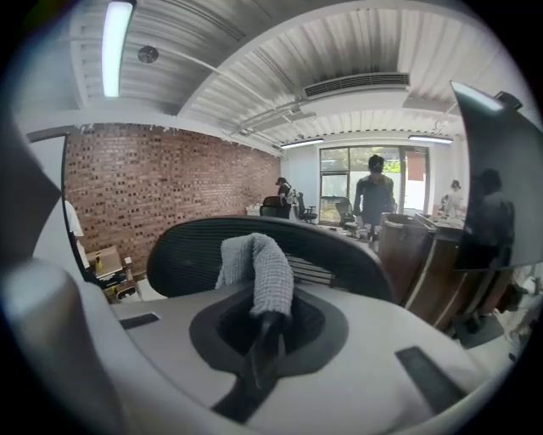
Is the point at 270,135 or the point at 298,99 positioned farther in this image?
the point at 270,135

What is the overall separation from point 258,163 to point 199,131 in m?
1.653

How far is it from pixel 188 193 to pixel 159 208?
21.80 inches

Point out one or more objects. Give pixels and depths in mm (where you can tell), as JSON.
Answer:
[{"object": "headrest", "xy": [182, 246], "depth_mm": 151}, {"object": "cloth", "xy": [257, 266]}]

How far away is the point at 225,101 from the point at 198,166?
1200 mm

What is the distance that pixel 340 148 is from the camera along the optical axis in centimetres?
297.8

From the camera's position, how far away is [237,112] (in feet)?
6.477

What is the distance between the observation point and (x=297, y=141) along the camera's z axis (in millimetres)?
3103

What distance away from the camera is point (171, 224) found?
1.774 m

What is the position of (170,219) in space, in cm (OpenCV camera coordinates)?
(-163.1, 5.4, 174.7)

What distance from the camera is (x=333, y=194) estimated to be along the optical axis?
132.08 inches

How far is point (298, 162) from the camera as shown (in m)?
3.665

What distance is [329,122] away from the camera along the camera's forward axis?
2.220 m

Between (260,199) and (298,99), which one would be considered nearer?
(298,99)

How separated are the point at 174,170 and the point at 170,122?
83.1cm

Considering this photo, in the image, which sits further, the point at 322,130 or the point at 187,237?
the point at 322,130

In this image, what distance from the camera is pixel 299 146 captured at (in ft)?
11.611

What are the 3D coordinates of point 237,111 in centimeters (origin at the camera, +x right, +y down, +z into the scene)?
(-61.9, -193.6, 194.4)
